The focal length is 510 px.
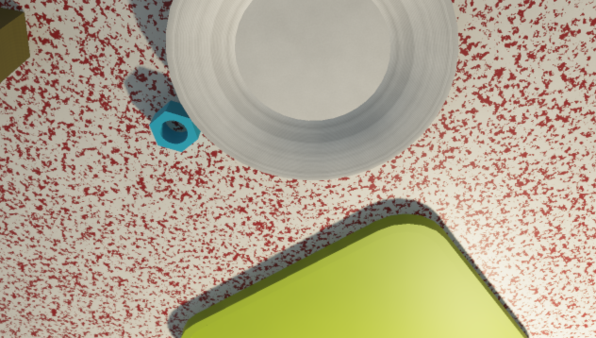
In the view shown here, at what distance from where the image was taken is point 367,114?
0.997 feet

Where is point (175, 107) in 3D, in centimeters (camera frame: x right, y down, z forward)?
(-7.3, -3.7, 30.7)

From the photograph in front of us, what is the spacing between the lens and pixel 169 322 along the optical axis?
17.25 inches

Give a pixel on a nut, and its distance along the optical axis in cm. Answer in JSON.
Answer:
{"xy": [171, 135], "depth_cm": 31.9}

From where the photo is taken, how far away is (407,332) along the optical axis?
0.434 metres

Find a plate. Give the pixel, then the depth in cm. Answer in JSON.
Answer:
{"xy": [312, 48], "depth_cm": 28.4}

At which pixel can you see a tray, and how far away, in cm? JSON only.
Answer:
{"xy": [359, 315], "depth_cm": 42.2}

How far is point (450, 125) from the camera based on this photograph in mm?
315

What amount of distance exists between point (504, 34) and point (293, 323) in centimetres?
28.1

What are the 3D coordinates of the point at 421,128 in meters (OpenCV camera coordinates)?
(0.072, -0.024, 0.294)

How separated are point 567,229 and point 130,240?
32.1cm

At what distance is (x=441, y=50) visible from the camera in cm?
26.8

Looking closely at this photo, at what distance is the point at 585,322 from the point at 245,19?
0.376 meters

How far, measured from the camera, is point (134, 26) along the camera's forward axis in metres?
0.284

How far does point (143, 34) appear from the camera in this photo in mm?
287

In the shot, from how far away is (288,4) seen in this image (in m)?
0.269
